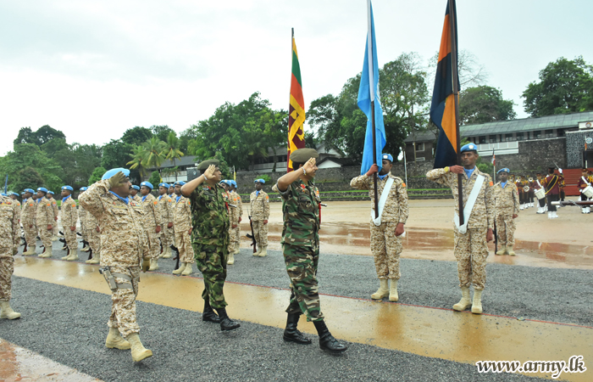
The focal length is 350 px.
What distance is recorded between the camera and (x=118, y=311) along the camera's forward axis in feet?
11.7

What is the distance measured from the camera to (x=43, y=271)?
29.2 ft

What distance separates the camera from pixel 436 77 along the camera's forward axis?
207 inches

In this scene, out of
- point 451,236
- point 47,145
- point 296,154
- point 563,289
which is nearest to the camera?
point 296,154

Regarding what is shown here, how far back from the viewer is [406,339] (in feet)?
12.2

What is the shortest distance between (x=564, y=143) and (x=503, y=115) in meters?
32.1

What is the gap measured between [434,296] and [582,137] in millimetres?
34074

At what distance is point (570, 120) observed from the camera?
36375 millimetres

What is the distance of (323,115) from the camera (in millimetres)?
47469

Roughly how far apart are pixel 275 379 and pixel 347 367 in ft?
2.15

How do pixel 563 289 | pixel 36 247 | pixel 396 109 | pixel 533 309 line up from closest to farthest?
pixel 533 309
pixel 563 289
pixel 36 247
pixel 396 109

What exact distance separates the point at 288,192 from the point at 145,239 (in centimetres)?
172

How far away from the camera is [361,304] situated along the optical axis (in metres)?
4.90

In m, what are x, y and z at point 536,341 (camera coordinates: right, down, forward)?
(2.40, 1.50, 3.54)

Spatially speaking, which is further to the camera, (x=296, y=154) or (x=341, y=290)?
(x=341, y=290)

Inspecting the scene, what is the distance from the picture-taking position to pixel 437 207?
2083cm

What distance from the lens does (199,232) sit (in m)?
4.42

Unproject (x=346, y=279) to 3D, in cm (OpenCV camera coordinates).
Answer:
(89, 159, 636)

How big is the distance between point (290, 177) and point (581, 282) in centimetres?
528

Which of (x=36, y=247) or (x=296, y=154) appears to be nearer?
(x=296, y=154)

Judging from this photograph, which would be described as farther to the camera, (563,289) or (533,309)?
(563,289)

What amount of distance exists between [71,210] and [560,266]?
12.7 metres

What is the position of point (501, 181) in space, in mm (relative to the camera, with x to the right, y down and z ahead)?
(5397, -256, 9305)
